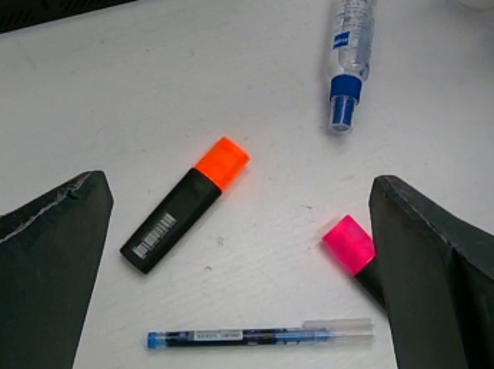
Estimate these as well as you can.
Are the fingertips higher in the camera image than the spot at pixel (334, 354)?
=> yes
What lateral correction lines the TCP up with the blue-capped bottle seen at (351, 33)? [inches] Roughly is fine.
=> right: 3 inches
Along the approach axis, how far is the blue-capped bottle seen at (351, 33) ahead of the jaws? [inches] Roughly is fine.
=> 10 inches
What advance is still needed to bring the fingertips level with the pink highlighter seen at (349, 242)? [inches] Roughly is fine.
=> 4 inches
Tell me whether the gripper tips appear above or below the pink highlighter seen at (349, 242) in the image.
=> above
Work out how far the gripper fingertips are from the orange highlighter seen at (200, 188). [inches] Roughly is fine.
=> 9 inches
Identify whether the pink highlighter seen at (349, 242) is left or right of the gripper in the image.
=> right
